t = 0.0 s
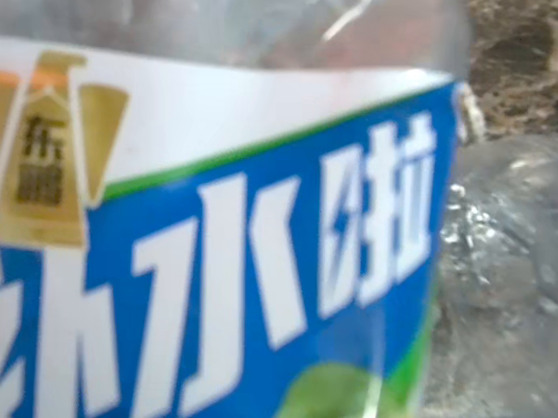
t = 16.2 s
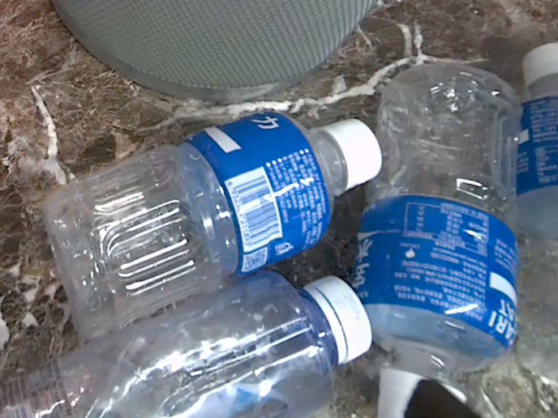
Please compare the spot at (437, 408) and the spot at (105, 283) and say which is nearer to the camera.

the spot at (437, 408)

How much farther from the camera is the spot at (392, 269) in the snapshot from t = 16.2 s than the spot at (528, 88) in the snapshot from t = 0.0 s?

2.9 inches

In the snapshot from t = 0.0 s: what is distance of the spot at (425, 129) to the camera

~2.4 inches

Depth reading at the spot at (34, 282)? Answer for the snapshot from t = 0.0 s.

~2.0 inches

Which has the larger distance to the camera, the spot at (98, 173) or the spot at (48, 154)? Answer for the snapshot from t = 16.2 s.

the spot at (48, 154)

